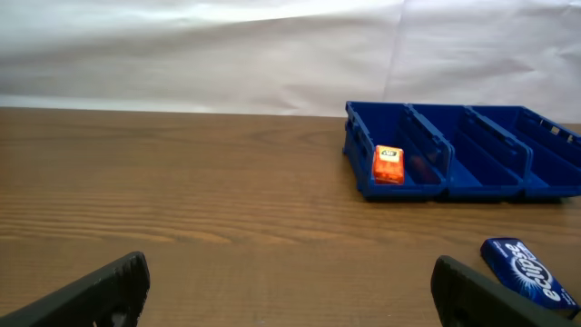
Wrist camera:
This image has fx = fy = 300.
Input: How far apart are point 72,232 and point 558,67 in real space, point to point?
Output: Around 85 centimetres, point to point.
Input: What's the camera's distance to point 558,67?
Output: 57 centimetres or so.
Input: What's the distance from my viewpoint to point 72,232?
Output: Roughly 33 centimetres.
Input: Seen from the camera, which is farther off, point 36,173 or point 469,288?
Output: I'd go with point 36,173.
Input: How far is point 511,215 from where the picture was taken?
Output: Roughly 38 centimetres.
Input: What's the z-distance of point 45,153 from the camera?
Output: Estimated at 46 centimetres.
